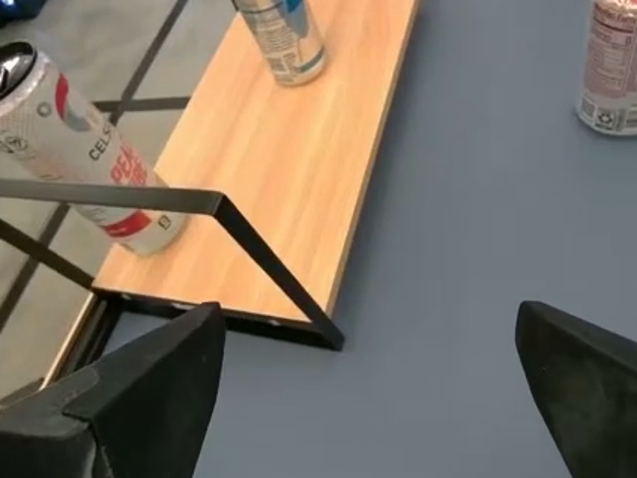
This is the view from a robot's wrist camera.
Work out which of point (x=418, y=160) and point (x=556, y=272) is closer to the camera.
Point (x=556, y=272) is nearer.

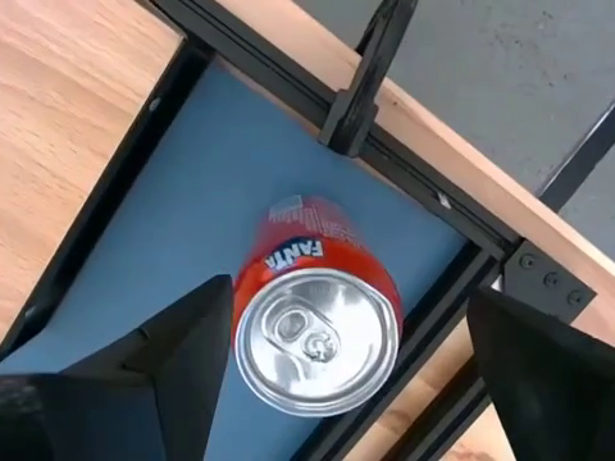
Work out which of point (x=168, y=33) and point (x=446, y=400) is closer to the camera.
Point (x=168, y=33) is nearer.

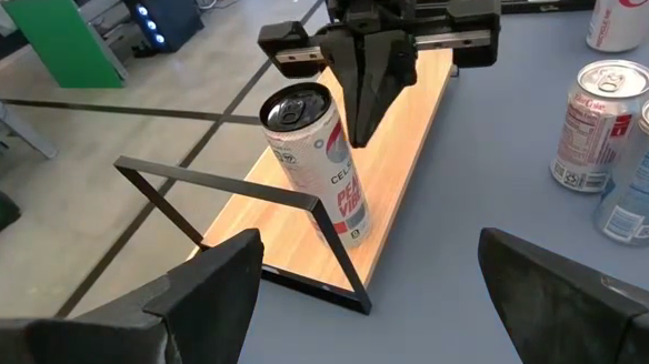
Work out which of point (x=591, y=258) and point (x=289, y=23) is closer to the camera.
Point (x=289, y=23) is nearer.

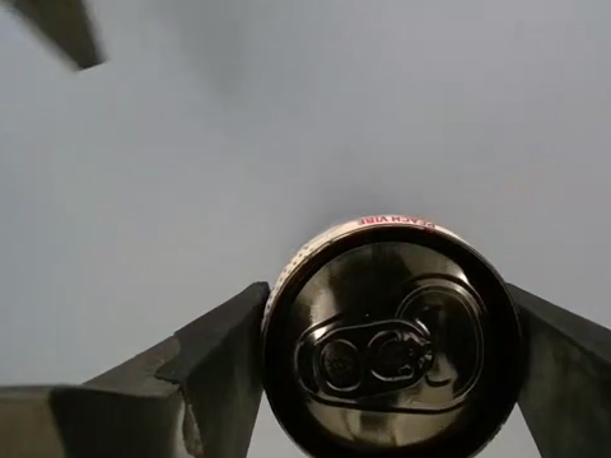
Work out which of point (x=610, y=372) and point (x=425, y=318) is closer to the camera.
Point (x=610, y=372) is nearer.

